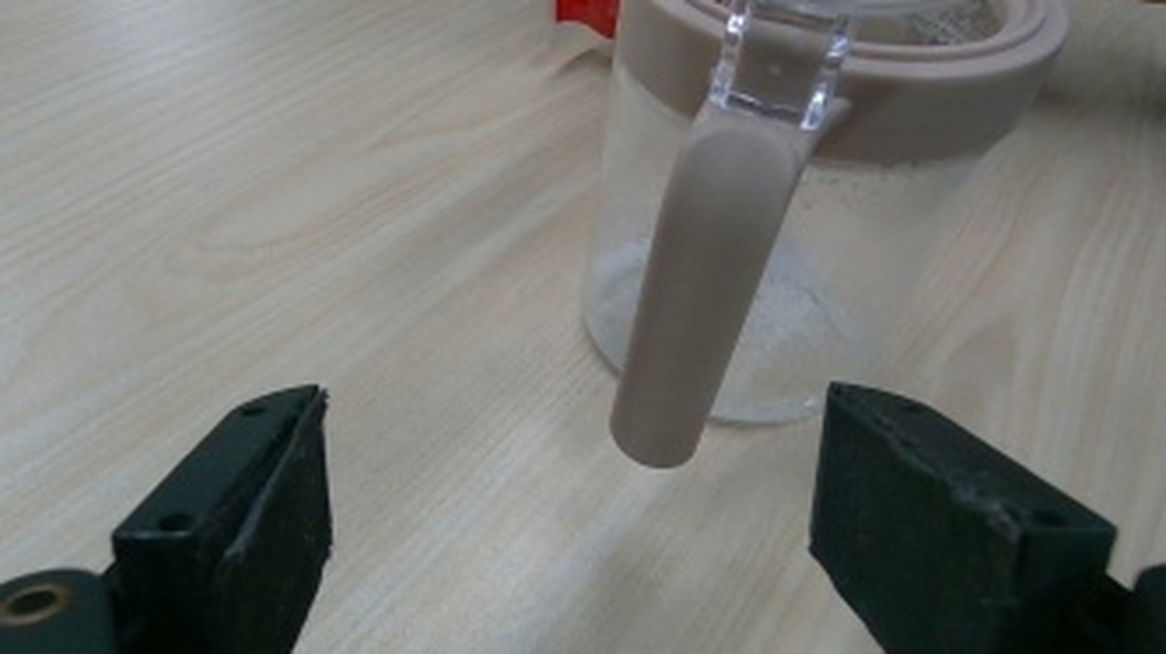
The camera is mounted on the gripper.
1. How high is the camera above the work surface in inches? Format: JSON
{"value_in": 5.9}
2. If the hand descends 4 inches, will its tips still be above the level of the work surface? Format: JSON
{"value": false}
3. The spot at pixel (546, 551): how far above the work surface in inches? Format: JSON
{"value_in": 0.0}
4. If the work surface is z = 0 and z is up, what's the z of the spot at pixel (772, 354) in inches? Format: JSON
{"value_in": 1.1}
